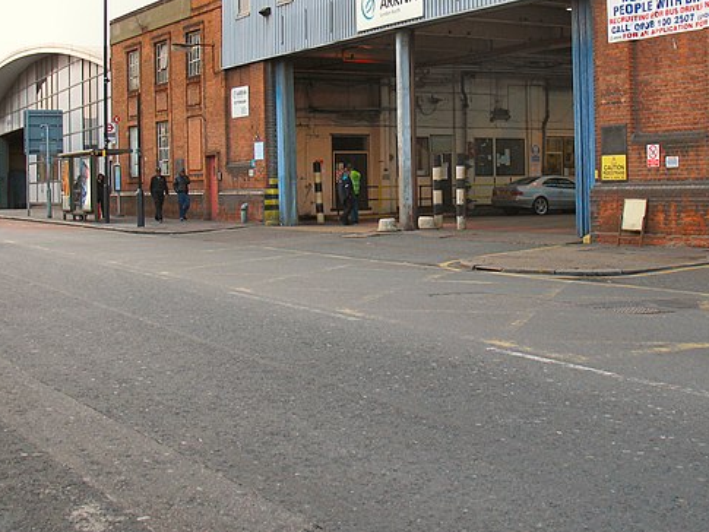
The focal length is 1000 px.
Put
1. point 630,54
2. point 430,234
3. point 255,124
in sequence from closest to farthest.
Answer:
point 630,54 → point 430,234 → point 255,124

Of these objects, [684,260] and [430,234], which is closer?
[684,260]

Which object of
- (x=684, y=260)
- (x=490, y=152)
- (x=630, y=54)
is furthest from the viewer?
(x=490, y=152)

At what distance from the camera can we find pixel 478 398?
22.8ft

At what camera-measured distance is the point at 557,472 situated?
207 inches

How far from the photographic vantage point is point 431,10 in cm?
2403

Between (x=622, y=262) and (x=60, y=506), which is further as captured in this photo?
(x=622, y=262)

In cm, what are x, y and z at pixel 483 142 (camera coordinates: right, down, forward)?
(507, -486, 3906)

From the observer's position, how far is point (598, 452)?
18.4 ft

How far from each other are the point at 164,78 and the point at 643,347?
109 ft

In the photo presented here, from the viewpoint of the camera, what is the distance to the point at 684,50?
58.9 ft

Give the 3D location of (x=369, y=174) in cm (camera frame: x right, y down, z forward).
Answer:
(55, -342, 3736)

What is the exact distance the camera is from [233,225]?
3224cm

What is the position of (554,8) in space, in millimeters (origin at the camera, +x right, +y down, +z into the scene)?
(4929, -6352, 24106)

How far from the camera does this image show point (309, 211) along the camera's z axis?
118 feet

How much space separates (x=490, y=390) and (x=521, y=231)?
1831cm

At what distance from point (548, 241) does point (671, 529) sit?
666 inches

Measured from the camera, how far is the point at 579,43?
20273 mm

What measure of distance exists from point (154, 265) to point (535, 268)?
690 centimetres

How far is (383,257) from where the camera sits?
1919 cm

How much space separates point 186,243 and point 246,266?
7862 mm

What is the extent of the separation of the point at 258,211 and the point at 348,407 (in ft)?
85.9

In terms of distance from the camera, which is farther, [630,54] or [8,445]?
[630,54]
